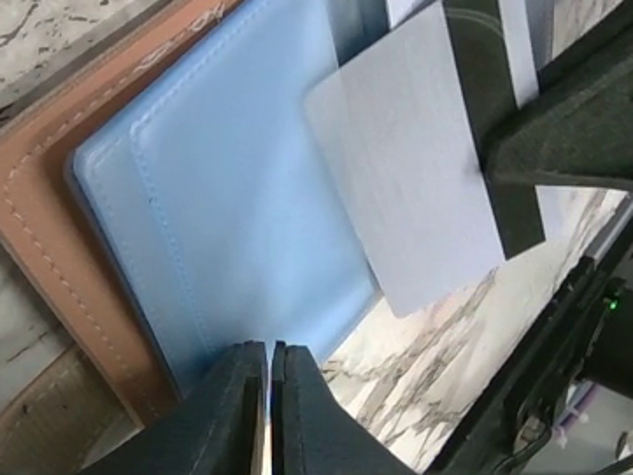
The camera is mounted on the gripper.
<question>Taking the spot at pixel (35, 367) as the closer one, how much farther is the spot at pixel (390, 149)?
1. 8 centimeters
2. 4 centimeters
3. 15 centimeters
4. 28 centimeters</question>
<answer>2.</answer>
<question>Taking the spot at pixel (35, 153) as the closer one, how much farther is the spot at pixel (314, 293)?
1. 38 centimeters
2. 12 centimeters
3. 21 centimeters
4. 6 centimeters</question>
<answer>4.</answer>
<question>Taking the spot at pixel (390, 188) as the closer one, how much farther is the spot at pixel (576, 277)?
1. 13 centimeters
2. 39 centimeters
3. 23 centimeters</question>
<answer>3.</answer>
<question>The spot at pixel (511, 344) — depth?
1. 53 centimeters
2. 21 centimeters
3. 33 centimeters
4. 84 centimeters</question>
<answer>3.</answer>
<question>What's the 3D distance the spot at pixel (35, 153) to the spot at pixel (314, 293)?
1. 8 centimeters
2. 5 centimeters</question>
<answer>1.</answer>
<question>Please estimate how far the spot at pixel (511, 344) lies from the spot at pixel (35, 367).
1. 42 centimeters
2. 26 centimeters</question>
<answer>2.</answer>
